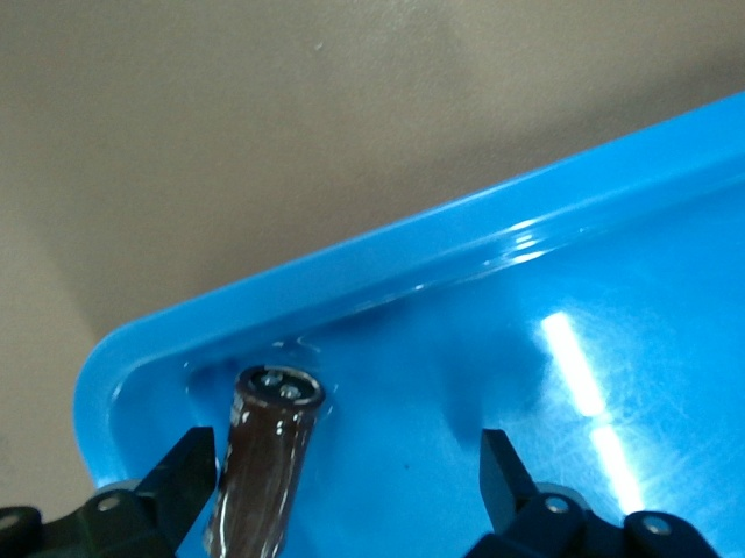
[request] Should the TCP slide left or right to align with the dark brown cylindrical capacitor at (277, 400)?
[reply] left
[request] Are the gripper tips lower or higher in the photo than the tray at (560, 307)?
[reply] lower
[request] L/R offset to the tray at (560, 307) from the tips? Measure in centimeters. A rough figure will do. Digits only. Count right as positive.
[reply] +7
